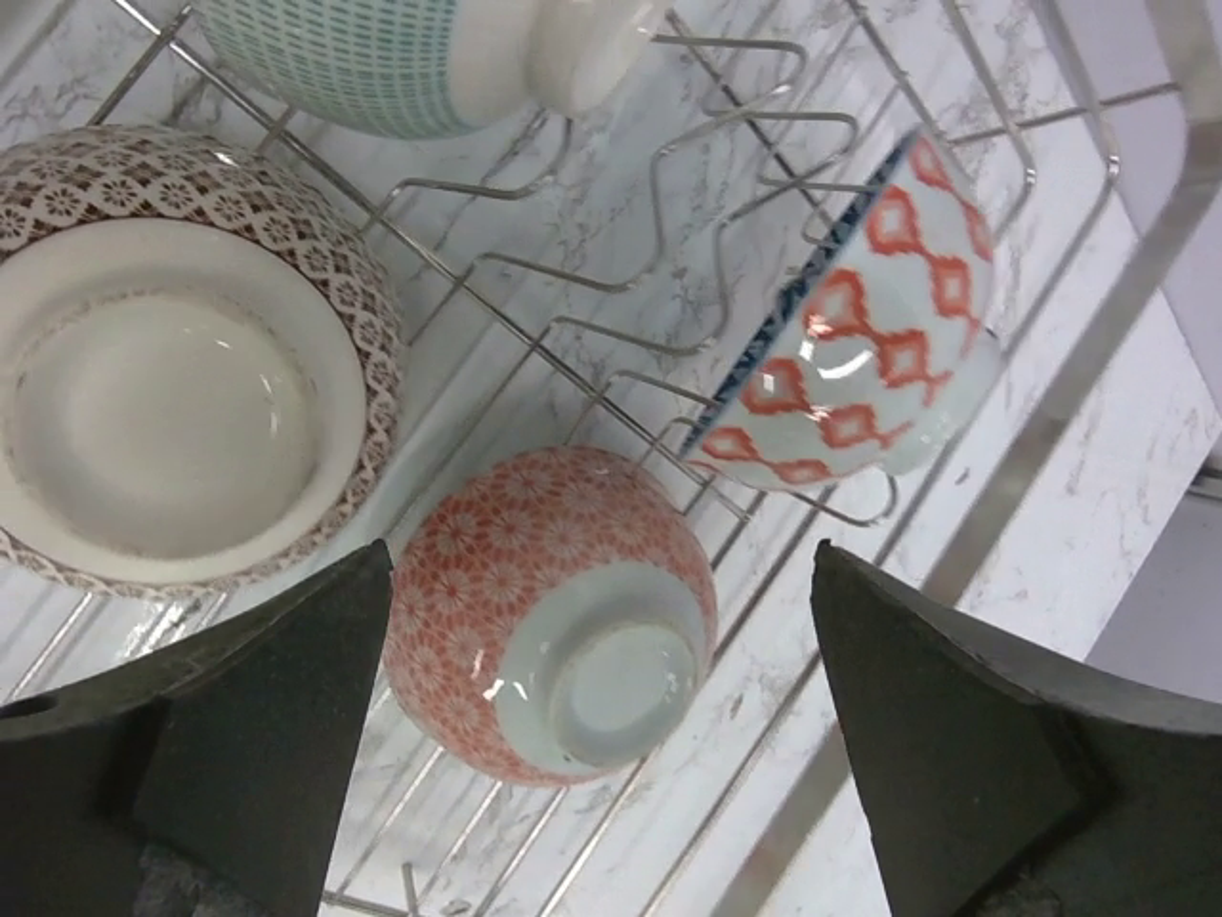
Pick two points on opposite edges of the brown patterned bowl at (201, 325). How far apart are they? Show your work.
True span ≈ 9.8 cm
Edges: (200, 136), (200, 593)
Span in the image = 593 - 136 = 457 px
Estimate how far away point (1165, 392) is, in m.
0.480
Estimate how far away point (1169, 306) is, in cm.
45.7
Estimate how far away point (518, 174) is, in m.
0.248
